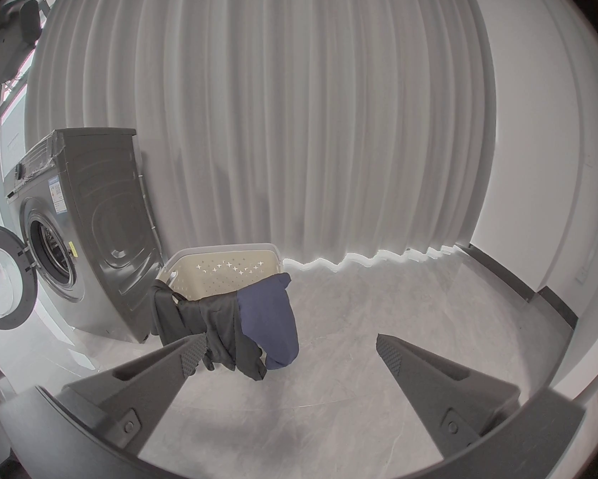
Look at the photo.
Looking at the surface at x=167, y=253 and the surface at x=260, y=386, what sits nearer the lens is the surface at x=260, y=386.
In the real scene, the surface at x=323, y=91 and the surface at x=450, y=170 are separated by 37 inches, point to point.
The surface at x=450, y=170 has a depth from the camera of 39 inches.
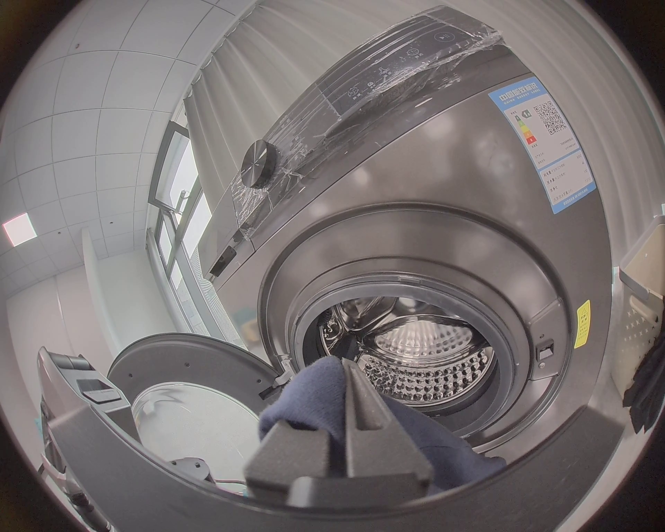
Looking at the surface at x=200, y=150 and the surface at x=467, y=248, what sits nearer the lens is the surface at x=467, y=248.
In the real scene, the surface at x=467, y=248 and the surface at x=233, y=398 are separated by 16 inches, point to point.
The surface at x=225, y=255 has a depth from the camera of 11 inches.
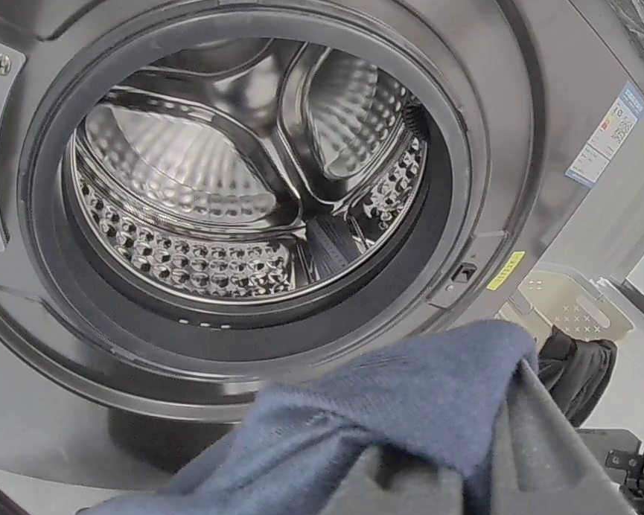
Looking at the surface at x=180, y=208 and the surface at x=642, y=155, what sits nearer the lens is the surface at x=180, y=208.
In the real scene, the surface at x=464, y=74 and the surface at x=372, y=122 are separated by 14 inches, point to point.
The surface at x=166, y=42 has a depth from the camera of 7 inches.
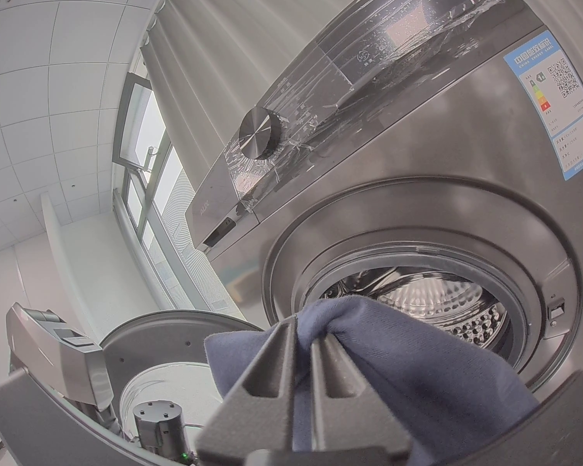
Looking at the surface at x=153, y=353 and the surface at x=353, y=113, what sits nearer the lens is the surface at x=353, y=113.
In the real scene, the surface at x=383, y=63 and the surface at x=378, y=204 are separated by 5 inches, point to point.
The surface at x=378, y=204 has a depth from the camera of 7 inches.
